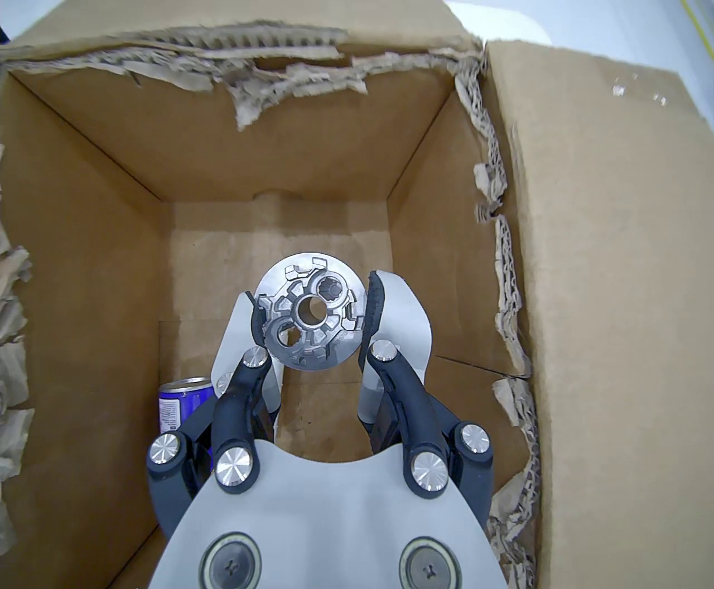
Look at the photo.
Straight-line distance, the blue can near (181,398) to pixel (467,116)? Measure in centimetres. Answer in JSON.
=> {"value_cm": 24.5}
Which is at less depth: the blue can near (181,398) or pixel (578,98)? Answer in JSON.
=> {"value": "pixel (578,98)"}
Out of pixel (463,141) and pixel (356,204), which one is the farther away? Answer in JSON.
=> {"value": "pixel (356,204)"}
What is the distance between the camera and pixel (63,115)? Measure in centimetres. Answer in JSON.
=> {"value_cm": 13.6}
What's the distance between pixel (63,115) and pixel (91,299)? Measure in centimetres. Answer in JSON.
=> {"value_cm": 10.8}
